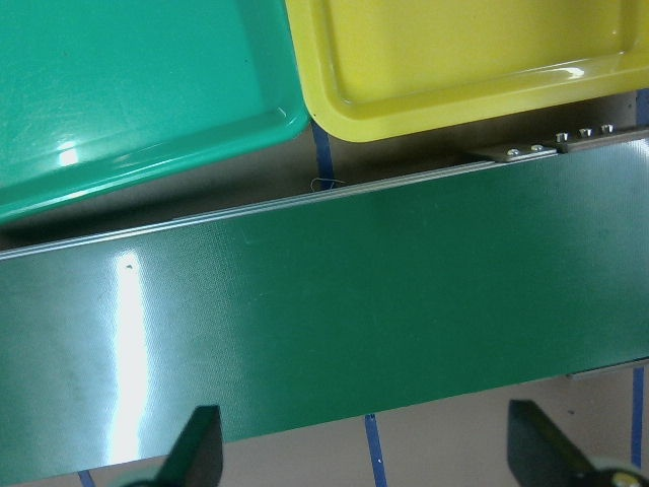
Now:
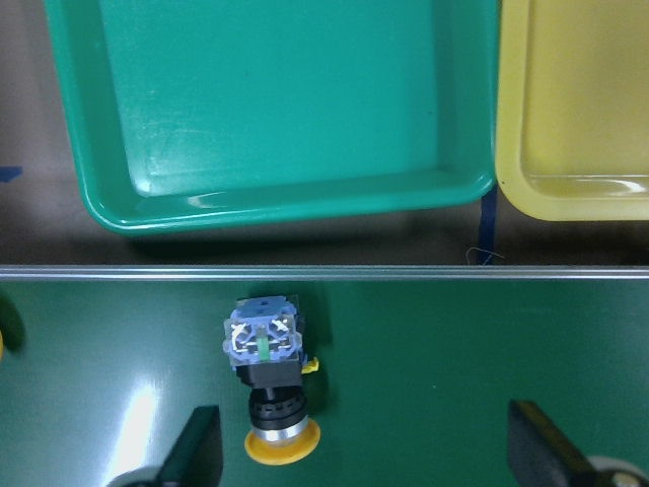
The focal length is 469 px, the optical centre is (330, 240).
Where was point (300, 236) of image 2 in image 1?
[157, 197]
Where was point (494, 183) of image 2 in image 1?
[309, 116]
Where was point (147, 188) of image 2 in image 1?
[2, 179]
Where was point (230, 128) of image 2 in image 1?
[64, 108]
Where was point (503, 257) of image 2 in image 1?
[344, 182]
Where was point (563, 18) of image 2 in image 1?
out of view
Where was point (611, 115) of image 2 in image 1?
[411, 34]
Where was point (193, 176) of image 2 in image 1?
[41, 160]
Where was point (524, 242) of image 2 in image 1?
[360, 165]
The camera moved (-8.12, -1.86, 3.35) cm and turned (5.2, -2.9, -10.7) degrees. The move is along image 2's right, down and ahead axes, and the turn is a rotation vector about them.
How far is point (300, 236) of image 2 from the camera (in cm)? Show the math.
Same point in image 1: (157, 197)
Lens distortion: small
Corrected for the turn = (157, 197) rotated by (-5.2, 2.9, 10.7) degrees = (191, 211)
Parallax in x = 191 − 300 = -109 px
Pixels from centre = 191 − 330 = -139 px
Depth = (focal length × move right − pixels from centre × move ahead) ÷ parallax = (469 × (-8.12) − (-139) × 3.35) ÷ (-109) = (-3808.28 − (-465.65)) ÷ (-109) = -3342.63 ÷ (-109) = 30.7 cm
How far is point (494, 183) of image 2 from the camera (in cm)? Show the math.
Same point in image 1: (309, 116)
Lens distortion: small
Corrected for the turn = (309, 116) rotated by (-5.2, 2.9, 10.7) degrees = (352, 161)
Parallax in x = 352 − 494 = -142 px
Pixels from centre = 352 − 330 = 22 px
Depth = (focal length × move right − pixels from centre × move ahead) ÷ parallax = (469 × (-8.12) − 22 × 3.35) ÷ (-142) = (-3808.28 − 73.7) ÷ (-142) = -3881.98 ÷ (-142) = 27.3 cm
